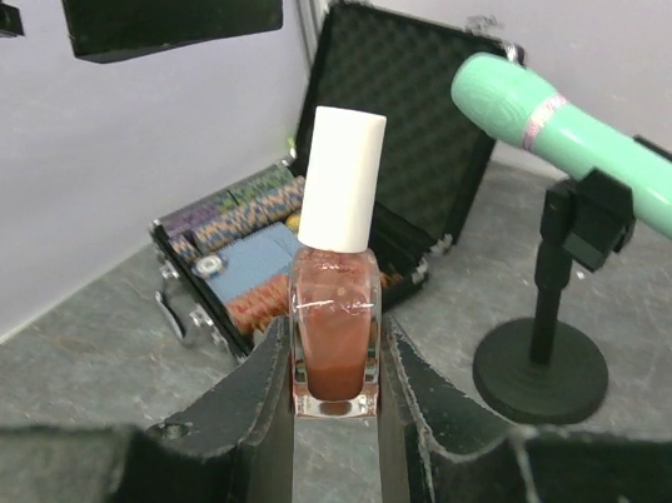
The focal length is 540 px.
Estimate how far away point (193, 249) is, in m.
0.621
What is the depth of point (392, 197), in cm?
60.5
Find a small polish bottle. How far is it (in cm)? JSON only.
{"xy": [334, 277], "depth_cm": 11.9}
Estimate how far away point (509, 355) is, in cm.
46.3
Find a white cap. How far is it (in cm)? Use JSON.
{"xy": [349, 130], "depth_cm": 11.5}
